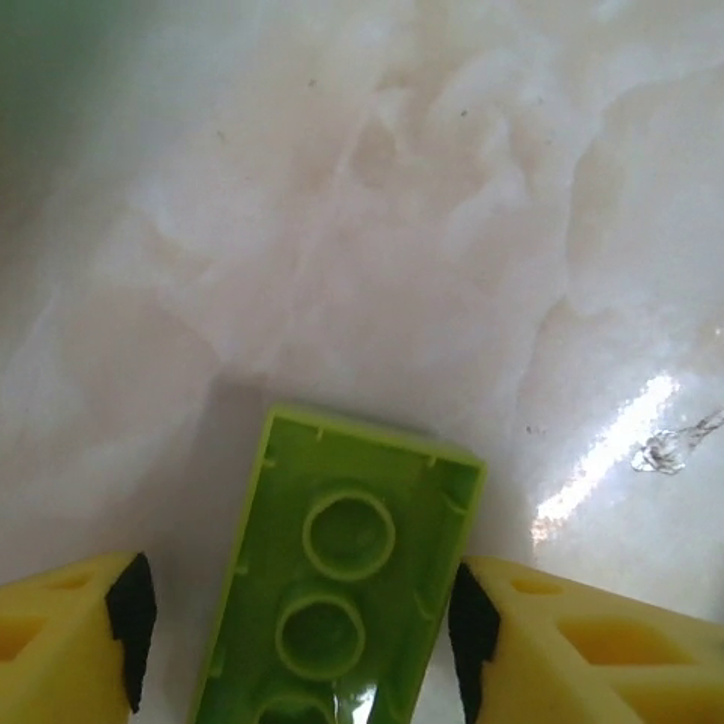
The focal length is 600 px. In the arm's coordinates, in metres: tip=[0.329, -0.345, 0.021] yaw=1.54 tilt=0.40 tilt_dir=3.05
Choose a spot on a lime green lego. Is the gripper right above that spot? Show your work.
Lime green lego: pixel (352, 558)
Going straight down, the gripper lands at: (301, 583)
Offset right in the image ≈ 0.008 m
Offset up in the image ≈ 0.006 m
Image right, in the arm's axes = (cos(yaw), sin(yaw)) = (cos(1.54), sin(1.54)) = (0.031, 1.000)
Image up, in the arm's axes = (-sin(yaw), cos(yaw)) = (-1.000, 0.031)
Move = offset right × image right + offset up × image up = 0.008 × (0.031, 1.000) + 0.006 × (-1.000, 0.031) = (-0.006, 0.008) m
Goal = tip + move = (0.329, -0.345) + (-0.006, 0.008) = (0.323, -0.337) m
Length of the move = √((-0.006)² + 0.008²) = 0.010 m
Lined up (within 0.02 m)? 0.010 < 0.02, so yes
